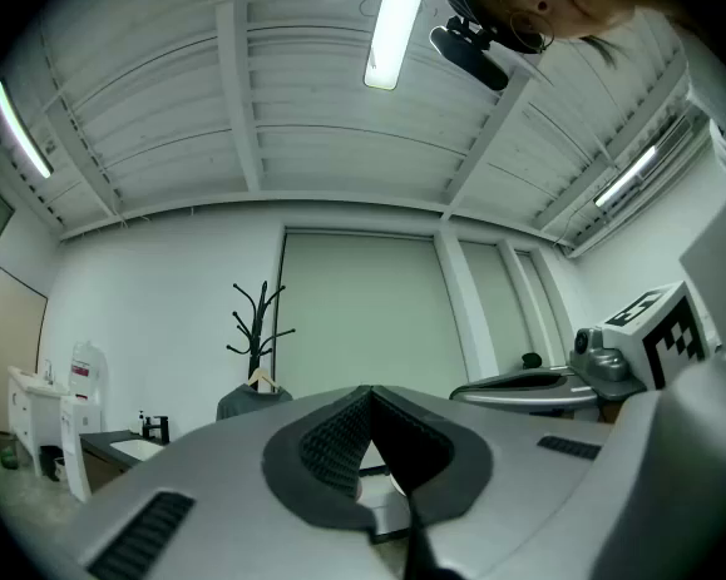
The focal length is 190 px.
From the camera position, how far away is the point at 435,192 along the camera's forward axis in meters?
1.993

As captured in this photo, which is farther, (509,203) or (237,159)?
(509,203)

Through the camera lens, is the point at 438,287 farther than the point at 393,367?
Yes

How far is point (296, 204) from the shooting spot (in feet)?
5.889

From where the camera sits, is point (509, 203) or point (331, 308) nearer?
point (331, 308)

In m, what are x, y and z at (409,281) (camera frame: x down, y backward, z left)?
(-0.090, -1.878, -0.469)

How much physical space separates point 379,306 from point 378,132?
154.8cm

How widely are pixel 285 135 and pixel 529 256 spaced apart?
147.03 inches

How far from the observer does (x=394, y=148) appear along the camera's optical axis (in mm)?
1505

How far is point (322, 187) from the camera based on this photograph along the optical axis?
5.514 ft

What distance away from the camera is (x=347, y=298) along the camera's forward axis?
1670mm

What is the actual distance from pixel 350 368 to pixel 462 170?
222.1 centimetres

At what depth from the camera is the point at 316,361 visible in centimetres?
139.1

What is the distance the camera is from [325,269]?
5.738 ft

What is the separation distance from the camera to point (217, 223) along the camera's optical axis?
155.5cm

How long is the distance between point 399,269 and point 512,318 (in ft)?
5.029

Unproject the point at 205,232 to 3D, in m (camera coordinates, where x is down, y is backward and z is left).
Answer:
(-0.561, -1.492, 1.519)
